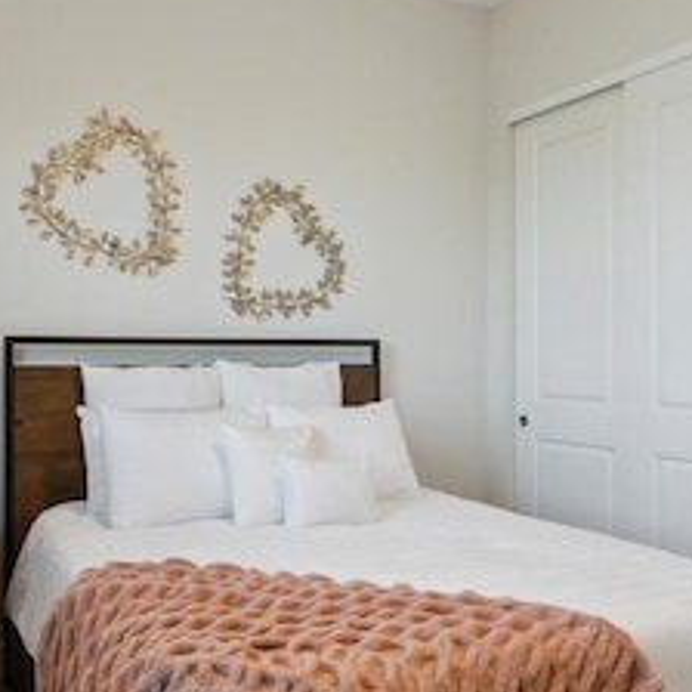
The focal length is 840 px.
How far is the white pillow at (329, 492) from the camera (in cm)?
262.5
